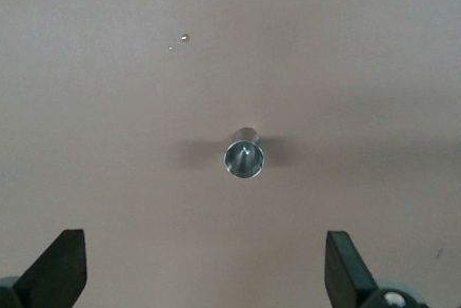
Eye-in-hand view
what sideways move puts the gripper in line with the jigger at pixel (244, 155)?
(A) 0.025 meters left (B) 0.025 meters right
-> B
how much further does the gripper need to advance to be level with the jigger at pixel (244, 155)
(A) 0.333 meters (B) 0.544 meters
-> A
